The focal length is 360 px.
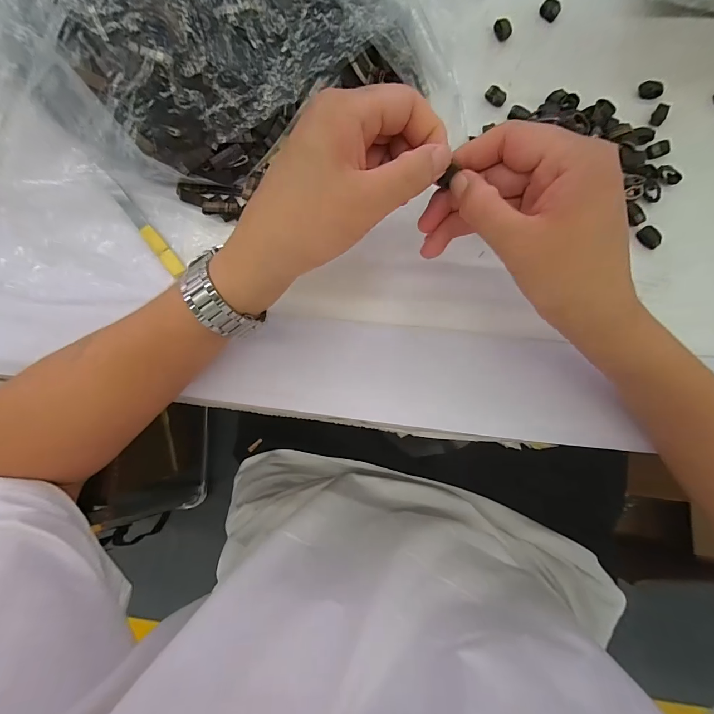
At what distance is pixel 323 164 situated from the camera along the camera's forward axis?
191 mm

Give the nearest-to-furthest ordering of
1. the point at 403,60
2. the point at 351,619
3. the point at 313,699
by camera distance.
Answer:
the point at 313,699 < the point at 351,619 < the point at 403,60

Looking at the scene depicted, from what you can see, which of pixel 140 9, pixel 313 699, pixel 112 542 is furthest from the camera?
pixel 112 542

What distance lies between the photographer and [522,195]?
0.223 m

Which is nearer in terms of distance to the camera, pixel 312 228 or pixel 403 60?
pixel 312 228

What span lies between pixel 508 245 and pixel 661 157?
0.224 m

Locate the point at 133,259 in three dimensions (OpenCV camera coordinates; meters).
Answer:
(-0.191, -0.084, 0.306)

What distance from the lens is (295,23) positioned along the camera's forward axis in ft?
0.916

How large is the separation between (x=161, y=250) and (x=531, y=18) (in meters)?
0.401

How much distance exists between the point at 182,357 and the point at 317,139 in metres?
0.169

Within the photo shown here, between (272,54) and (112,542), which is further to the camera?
(112,542)

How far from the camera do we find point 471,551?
1.131ft

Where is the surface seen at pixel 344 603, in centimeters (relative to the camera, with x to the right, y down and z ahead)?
(-0.8, 16.1, 23.3)

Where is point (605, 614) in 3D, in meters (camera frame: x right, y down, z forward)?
(0.262, 0.272, 0.377)

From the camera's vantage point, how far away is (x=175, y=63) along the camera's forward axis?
0.256 metres

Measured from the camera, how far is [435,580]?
0.288m

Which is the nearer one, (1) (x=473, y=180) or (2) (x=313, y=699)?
(2) (x=313, y=699)

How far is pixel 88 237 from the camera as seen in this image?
12.21 inches

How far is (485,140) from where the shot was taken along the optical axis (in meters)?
0.213

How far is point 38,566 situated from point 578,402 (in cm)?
36.2

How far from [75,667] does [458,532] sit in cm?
30.9

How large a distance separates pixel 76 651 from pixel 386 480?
306 mm

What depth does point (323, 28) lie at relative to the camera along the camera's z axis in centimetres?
28.1
